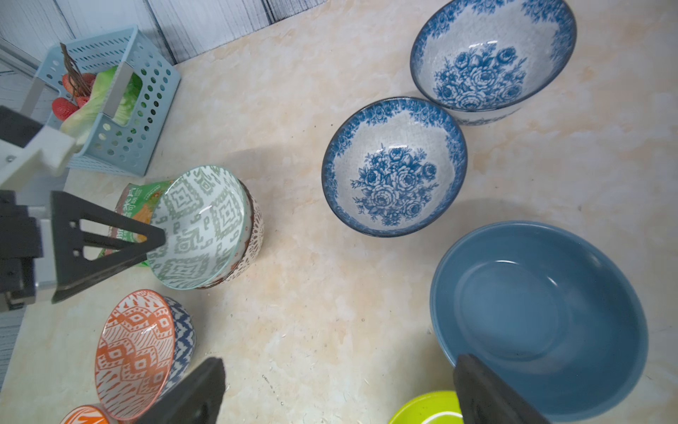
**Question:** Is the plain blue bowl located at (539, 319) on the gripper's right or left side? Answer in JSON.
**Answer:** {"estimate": "right"}

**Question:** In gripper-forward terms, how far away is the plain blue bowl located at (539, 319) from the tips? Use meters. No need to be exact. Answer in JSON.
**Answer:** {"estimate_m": 0.07}

